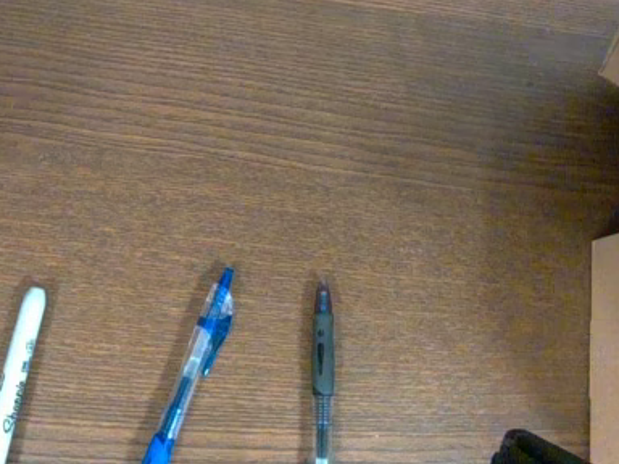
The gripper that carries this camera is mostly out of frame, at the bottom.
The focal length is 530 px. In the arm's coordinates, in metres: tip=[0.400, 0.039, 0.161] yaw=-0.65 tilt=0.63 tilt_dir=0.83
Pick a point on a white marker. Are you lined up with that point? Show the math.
White marker: at (10, 395)
Going straight down, the gripper lands at: (221, 399)
Error right in the picture ~ -0.100 m
Error up in the picture ~ 0.002 m
Picture right, in the arm's axes = (cos(yaw), sin(yaw)) = (cos(-0.65), sin(-0.65)) = (0.796, -0.605)
Picture up, in the arm's axes = (-sin(yaw), cos(yaw)) = (0.605, 0.796)
Move = error right * picture right + error up * picture up = -0.100 * (0.796, -0.605) + 0.002 * (0.605, 0.796) = (-0.078, 0.062) m
Target = tip + move = (0.400, 0.039) + (-0.078, 0.062) = (0.322, 0.101) m
Distance to move = sqrt((-0.078)**2 + 0.062**2) = 0.100 m
Lined up (within 0.02 m)? 0.100 >= 0.02, so no
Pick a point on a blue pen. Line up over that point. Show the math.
Blue pen: at (210, 332)
Going straight down, the gripper lands at: (221, 399)
Error right in the picture ~ -0.006 m
Error up in the picture ~ 0.033 m
Picture right, in the arm's axes = (cos(yaw), sin(yaw)) = (cos(-0.65), sin(-0.65)) = (0.796, -0.605)
Picture up, in the arm's axes = (-sin(yaw), cos(yaw)) = (0.605, 0.796)
Move = error right * picture right + error up * picture up = -0.006 * (0.796, -0.605) + 0.033 * (0.605, 0.796) = (0.015, 0.030) m
Target = tip + move = (0.400, 0.039) + (0.015, 0.030) = (0.415, 0.069) m
Distance to move = sqrt(0.015**2 + 0.030**2) = 0.034 m
Lined up already (within 0.02 m)? 0.034 >= 0.02, so no
